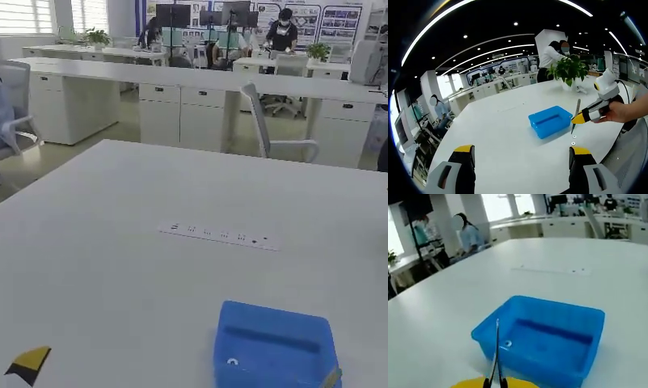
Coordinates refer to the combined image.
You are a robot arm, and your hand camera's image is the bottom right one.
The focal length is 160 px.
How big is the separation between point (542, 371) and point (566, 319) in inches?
4.20

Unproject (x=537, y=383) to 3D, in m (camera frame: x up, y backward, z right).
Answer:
(-0.121, -0.186, 0.030)

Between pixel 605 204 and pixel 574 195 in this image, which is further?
pixel 574 195

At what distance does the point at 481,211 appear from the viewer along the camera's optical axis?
389.5 centimetres

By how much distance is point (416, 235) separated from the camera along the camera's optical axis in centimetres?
148.0

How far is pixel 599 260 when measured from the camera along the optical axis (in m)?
0.54

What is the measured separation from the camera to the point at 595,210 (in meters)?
4.30

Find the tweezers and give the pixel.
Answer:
(496, 352)

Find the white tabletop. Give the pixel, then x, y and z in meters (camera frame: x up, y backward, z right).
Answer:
(416,326), at (-0.091, -0.347, -0.260)

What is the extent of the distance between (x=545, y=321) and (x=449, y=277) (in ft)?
1.71

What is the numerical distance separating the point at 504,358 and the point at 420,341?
8.47 inches

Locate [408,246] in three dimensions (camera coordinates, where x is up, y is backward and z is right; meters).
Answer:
(1.283, -3.498, -2.928)

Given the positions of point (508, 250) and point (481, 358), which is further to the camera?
point (508, 250)

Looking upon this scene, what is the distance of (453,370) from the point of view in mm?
218

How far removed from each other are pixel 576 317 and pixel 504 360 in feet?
0.42

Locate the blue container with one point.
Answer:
(574,371)

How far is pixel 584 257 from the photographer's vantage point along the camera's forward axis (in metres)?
0.59

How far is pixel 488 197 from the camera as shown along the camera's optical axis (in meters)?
4.85

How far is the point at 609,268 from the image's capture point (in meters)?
0.47

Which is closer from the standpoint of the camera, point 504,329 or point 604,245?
point 504,329
